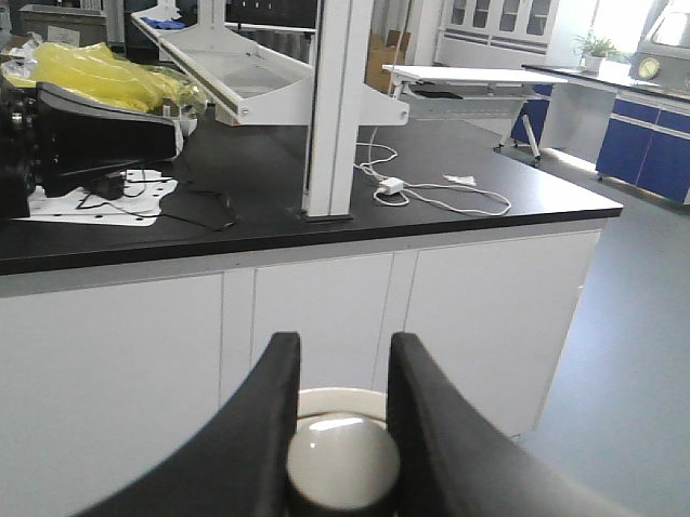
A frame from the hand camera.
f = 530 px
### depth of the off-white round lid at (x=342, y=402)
14 cm

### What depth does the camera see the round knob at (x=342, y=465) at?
9 cm

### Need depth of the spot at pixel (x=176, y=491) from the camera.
7 cm

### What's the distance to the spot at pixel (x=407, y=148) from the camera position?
156 cm

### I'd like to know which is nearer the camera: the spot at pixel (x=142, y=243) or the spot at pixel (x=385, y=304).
the spot at pixel (x=142, y=243)

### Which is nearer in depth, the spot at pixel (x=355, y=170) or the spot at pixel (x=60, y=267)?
the spot at pixel (x=60, y=267)

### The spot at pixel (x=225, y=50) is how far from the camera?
172 cm

